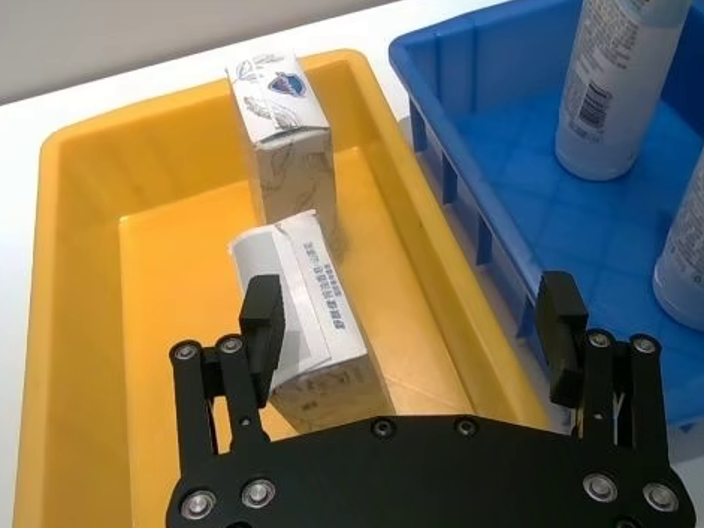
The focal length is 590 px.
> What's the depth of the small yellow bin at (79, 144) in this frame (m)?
0.337
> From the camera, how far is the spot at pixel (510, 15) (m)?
0.336
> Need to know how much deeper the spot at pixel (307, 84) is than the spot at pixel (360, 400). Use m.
0.054
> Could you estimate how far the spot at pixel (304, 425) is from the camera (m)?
0.217
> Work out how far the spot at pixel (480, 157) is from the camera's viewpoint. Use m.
0.371
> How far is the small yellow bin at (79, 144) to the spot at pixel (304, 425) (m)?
0.220
